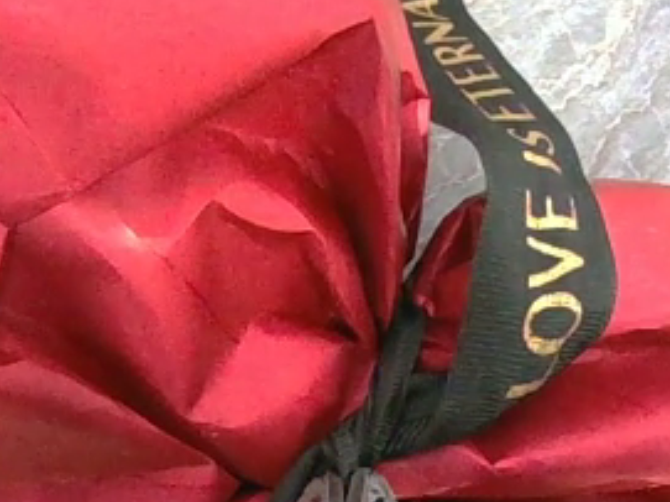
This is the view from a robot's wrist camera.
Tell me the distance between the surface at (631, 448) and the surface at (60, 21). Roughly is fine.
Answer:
4 in
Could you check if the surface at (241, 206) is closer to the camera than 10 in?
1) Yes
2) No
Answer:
1)
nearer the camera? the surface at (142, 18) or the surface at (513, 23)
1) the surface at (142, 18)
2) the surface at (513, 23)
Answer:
1)
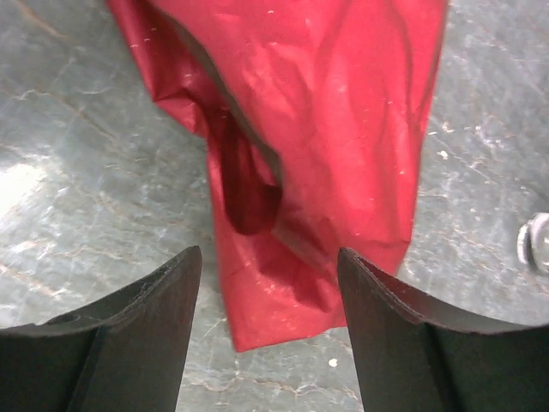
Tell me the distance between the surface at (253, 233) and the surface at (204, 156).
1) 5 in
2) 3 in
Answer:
2)
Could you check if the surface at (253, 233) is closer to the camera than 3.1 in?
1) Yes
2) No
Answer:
2)
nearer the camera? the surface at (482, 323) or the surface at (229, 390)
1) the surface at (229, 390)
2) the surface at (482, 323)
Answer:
2)
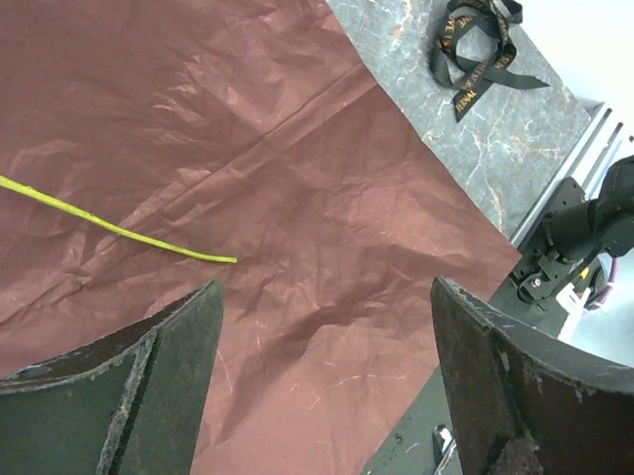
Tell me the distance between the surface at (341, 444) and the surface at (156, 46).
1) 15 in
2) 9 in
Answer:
1)
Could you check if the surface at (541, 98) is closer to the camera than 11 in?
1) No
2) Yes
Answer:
1)
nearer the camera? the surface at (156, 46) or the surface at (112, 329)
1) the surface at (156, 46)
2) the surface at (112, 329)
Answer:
2)
